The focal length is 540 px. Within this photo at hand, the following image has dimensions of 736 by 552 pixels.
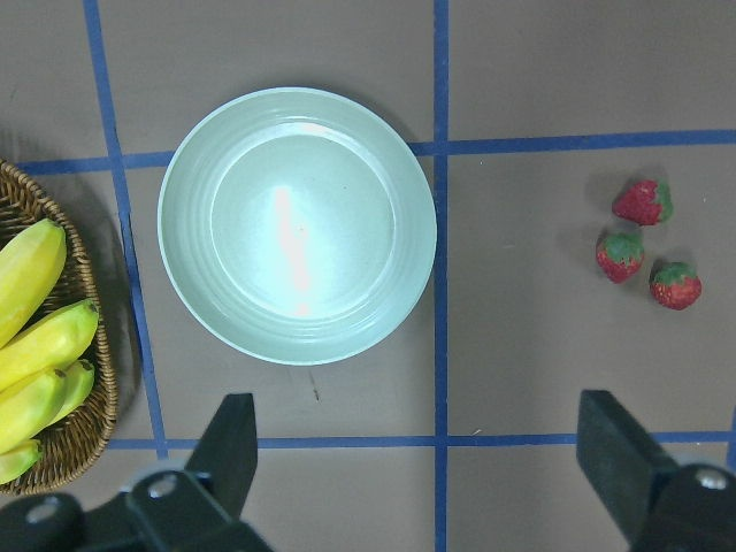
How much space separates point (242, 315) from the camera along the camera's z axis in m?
0.404

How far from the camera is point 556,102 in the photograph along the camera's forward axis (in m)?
0.371

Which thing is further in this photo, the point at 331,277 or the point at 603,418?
the point at 331,277

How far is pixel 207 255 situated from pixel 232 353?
0.279 ft

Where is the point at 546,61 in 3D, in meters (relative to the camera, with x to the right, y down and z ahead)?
(0.115, -0.144, 0.363)

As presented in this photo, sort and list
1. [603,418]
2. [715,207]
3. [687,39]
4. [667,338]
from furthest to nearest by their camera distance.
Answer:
1. [667,338]
2. [715,207]
3. [687,39]
4. [603,418]

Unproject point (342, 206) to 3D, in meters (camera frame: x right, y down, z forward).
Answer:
(-0.025, -0.049, 0.387)

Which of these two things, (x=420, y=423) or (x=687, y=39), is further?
(x=420, y=423)

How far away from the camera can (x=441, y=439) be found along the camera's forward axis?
17.49 inches

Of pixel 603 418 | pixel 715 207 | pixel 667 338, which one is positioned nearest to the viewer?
pixel 603 418

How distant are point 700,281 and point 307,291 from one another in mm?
283

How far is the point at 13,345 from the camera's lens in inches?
14.42

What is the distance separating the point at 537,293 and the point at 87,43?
0.369m

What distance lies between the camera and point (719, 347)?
0.415m

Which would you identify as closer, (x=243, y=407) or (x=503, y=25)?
(x=243, y=407)

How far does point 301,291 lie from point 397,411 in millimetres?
127

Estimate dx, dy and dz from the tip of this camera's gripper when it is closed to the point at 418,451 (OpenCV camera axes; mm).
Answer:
(22, 109, 289)

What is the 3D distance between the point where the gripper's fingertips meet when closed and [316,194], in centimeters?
25.2

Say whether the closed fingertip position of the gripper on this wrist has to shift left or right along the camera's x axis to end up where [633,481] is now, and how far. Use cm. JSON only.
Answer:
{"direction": "right", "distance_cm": 4.2}

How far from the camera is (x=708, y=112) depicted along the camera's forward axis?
0.369m

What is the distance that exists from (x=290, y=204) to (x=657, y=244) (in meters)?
0.270

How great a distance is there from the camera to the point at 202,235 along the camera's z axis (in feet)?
1.283

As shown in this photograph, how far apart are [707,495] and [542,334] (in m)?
0.330

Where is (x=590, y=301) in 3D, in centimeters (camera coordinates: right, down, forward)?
(16.2, 2.1, 40.9)

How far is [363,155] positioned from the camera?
37.4 centimetres

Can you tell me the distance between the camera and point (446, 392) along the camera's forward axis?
433 millimetres

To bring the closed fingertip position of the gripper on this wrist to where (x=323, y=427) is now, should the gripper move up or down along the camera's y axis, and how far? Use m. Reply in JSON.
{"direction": "down", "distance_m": 0.088}
